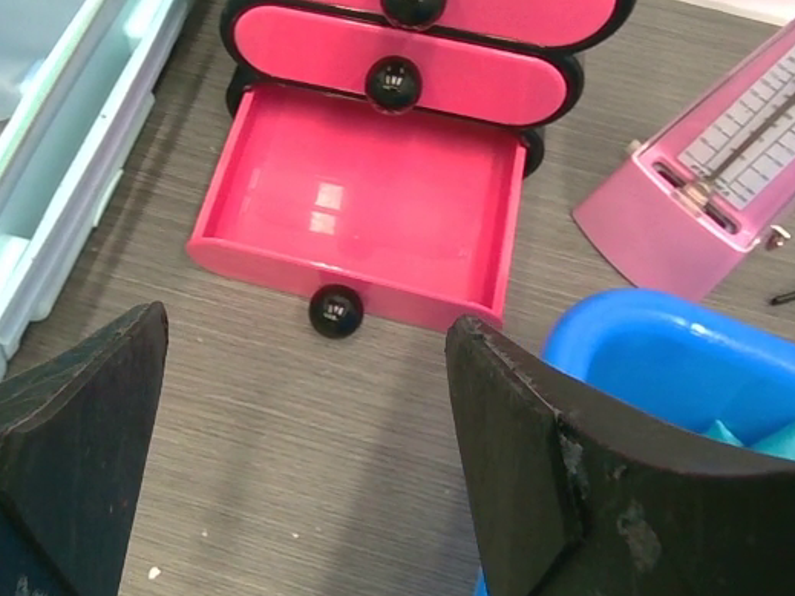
**Would shifting the gripper to the left, as the camera sees it, shrink its sideways misalignment with the pink metronome?**
no

**Would you be wrong to say the pink metronome is in neither the centre nor the right of the picture?**
yes

